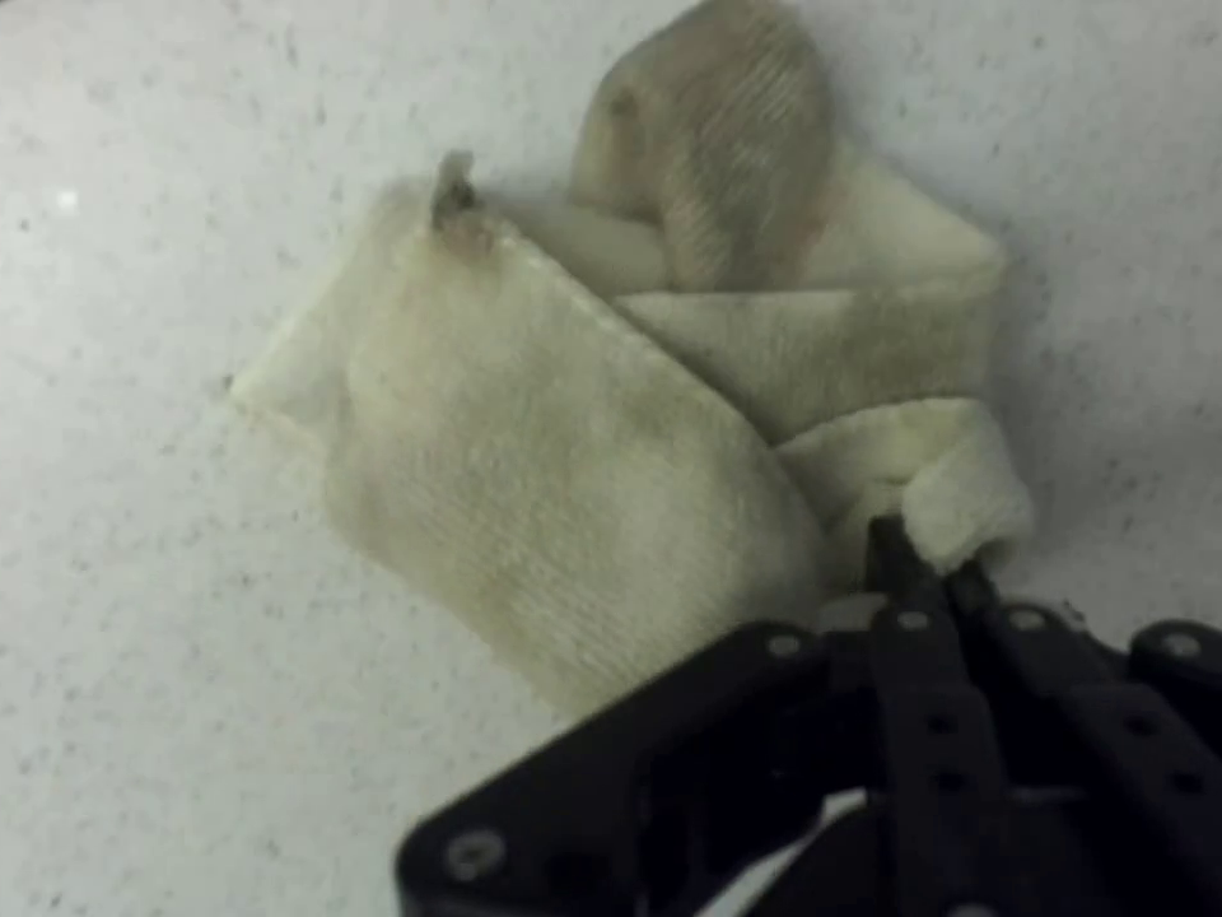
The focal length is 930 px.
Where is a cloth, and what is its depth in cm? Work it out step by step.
Pixel: (618, 386)
Endpoints: (375, 558), (959, 218)
Apparent span = sqrt((959 - 375)^2 + (558 - 218)^2) = 676 px
Actual span: about 13.9 cm
Depth = focal length * actual span / apparent span = 930 * 13.9 / 676 = 19.1 cm
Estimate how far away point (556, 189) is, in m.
0.199
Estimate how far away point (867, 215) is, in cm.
19.5
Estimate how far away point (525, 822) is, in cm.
9.0
